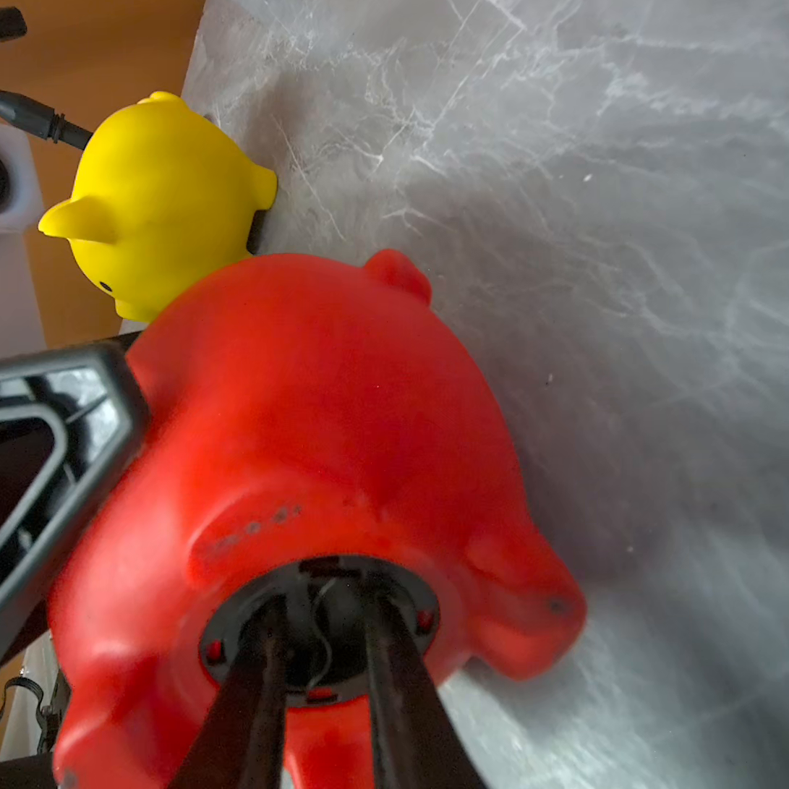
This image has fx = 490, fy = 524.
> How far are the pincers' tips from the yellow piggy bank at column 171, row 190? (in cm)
21.6 cm
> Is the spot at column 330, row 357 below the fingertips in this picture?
no
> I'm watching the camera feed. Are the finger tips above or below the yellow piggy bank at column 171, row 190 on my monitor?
below
